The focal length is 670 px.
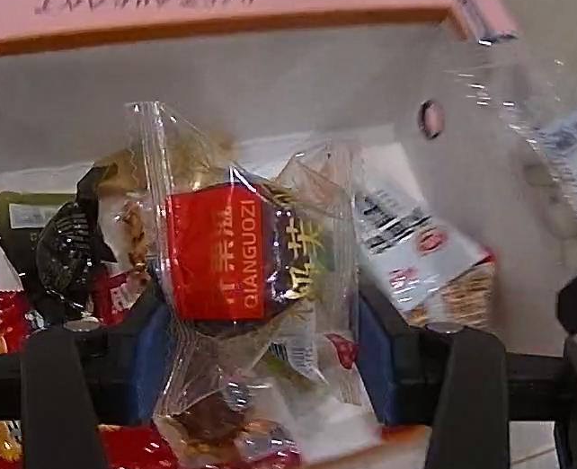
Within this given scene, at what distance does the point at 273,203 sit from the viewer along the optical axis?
0.462ft

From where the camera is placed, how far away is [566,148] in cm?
17.3

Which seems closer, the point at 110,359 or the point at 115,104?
the point at 110,359

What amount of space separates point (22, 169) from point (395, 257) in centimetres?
21.9

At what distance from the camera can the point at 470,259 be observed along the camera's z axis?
0.36 metres

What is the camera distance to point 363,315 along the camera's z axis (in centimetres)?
13.9

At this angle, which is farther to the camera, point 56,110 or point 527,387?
point 56,110

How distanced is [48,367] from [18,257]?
25.7 centimetres

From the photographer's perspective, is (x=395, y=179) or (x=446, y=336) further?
(x=395, y=179)

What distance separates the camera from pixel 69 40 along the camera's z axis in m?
0.29

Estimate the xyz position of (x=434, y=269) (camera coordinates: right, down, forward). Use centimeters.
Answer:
(7.8, 1.9, 35.3)

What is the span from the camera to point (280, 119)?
0.40 meters

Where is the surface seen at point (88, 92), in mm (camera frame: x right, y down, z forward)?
(-103, -72, 329)

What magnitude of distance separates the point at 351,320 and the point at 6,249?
9.60 inches

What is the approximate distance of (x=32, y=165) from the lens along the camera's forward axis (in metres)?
0.37

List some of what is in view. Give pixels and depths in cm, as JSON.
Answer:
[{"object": "red-labelled snack packet", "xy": [244, 260], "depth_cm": 13.4}, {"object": "open orange box", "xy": [176, 39], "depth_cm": 31.4}]

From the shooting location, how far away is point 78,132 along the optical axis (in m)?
0.36

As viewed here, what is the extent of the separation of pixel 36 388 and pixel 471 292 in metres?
0.29
